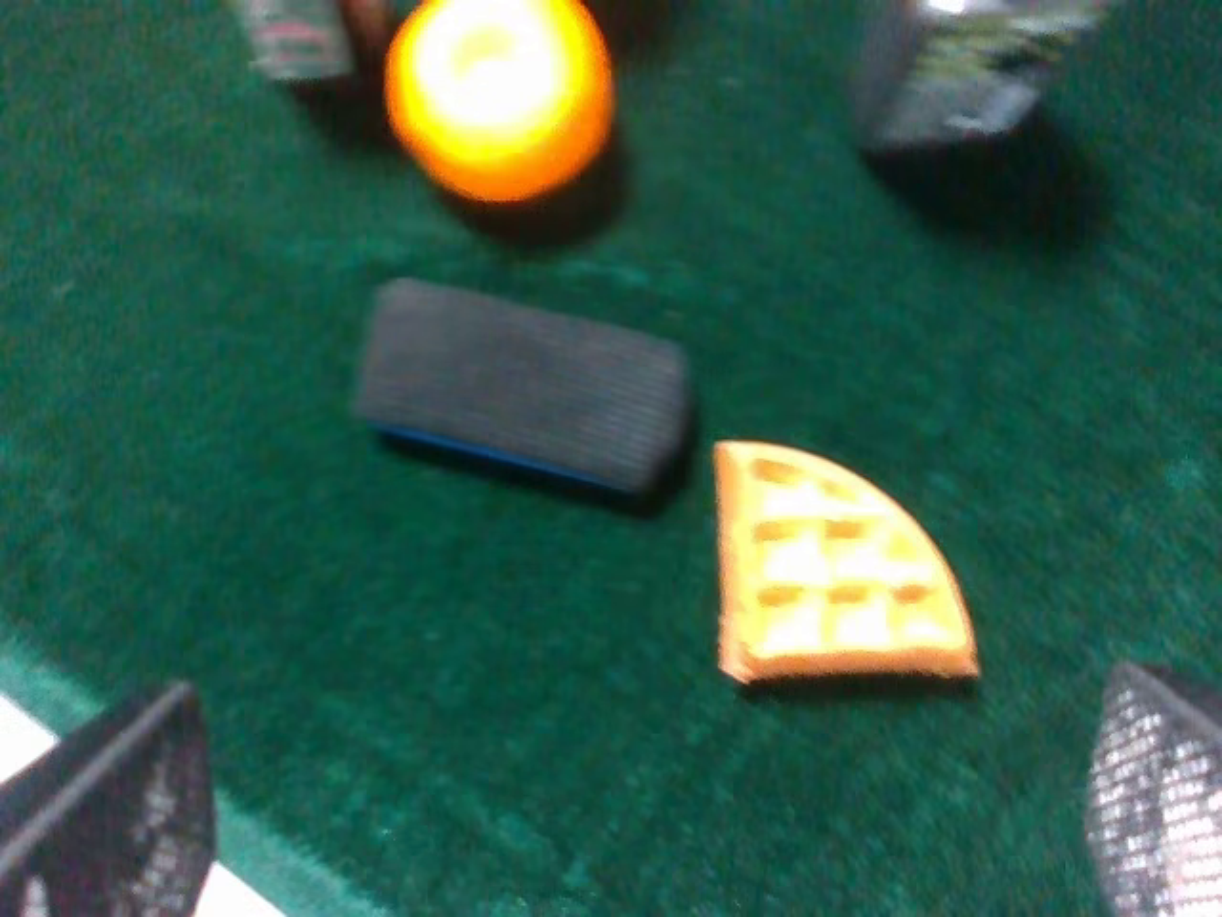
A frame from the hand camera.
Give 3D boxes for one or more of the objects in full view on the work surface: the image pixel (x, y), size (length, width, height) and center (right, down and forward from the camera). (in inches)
- toy waffle wedge: [823, 572]; [3.4, 3.2, 1.5]; [3.2, 1.5, 16.3] in

